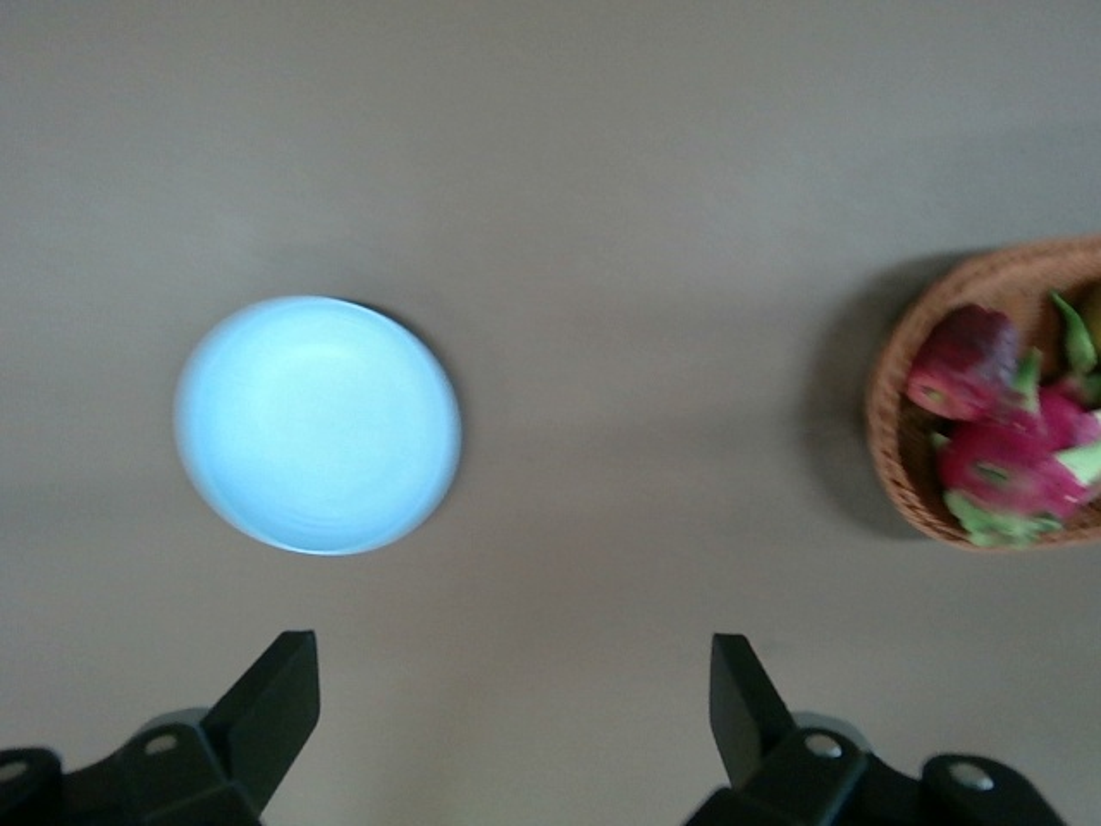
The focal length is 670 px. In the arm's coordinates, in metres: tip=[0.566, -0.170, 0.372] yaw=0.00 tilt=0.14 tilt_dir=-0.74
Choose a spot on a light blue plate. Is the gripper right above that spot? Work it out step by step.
Light blue plate: pixel (319, 434)
Spot straight below the gripper: (494, 413)
Error right in the picture ≈ -0.136 m
Error up in the picture ≈ -0.010 m
Picture right, in the arm's axes = (cos(yaw), sin(yaw)) = (cos(0.00), sin(0.00)) = (1.000, 0.000)
Picture up, in the arm's axes = (-sin(yaw), cos(yaw)) = (0.000, 1.000)
Move = error right × picture right + error up × picture up = -0.136 × (1.000, 0.000) + (-0.010) × (0.000, 1.000) = (-0.136, -0.010) m
Target = tip + move = (0.566, -0.170) + (-0.136, -0.010) = (0.430, -0.180) m
Distance to move = √((-0.136)² + (-0.010)²) = 0.136 m
Lined up (within 0.02 m)? 0.136 ≥ 0.02, so no
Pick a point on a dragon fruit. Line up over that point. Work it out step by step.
Dragon fruit: pixel (960, 370)
Spot straight below the gripper: (494, 413)
Error right in the picture ≈ 0.325 m
Error up in the picture ≈ 0.035 m
Picture right, in the arm's axes = (cos(yaw), sin(yaw)) = (cos(0.00), sin(0.00)) = (1.000, 0.000)
Picture up, in the arm's axes = (-sin(yaw), cos(yaw)) = (0.000, 1.000)
Move = error right × picture right + error up × picture up = 0.325 × (1.000, 0.000) + 0.035 × (0.000, 1.000) = (0.325, 0.035) m
Target = tip + move = (0.566, -0.170) + (0.325, 0.035) = (0.891, -0.135) m
Distance to move = √(0.325² + 0.035²) = 0.327 m
Lined up already (within 0.02 m)? 0.327 ≥ 0.02, so no
